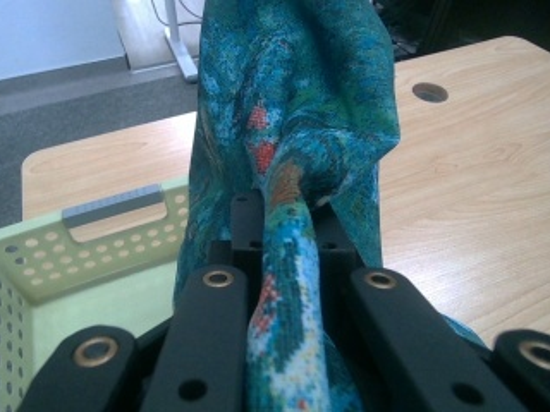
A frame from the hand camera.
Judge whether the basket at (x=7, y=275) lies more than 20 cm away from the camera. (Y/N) Y
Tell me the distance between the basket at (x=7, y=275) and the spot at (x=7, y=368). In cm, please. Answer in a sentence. The straight-line distance between the basket at (x=7, y=275) and the spot at (x=7, y=368) is 7.3 cm.
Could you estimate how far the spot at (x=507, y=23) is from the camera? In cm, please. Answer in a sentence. Looking through the camera, the spot at (x=507, y=23) is about 142.5 cm away.
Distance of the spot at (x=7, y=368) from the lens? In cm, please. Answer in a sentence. The range from the camera to the spot at (x=7, y=368) is 23.7 cm.
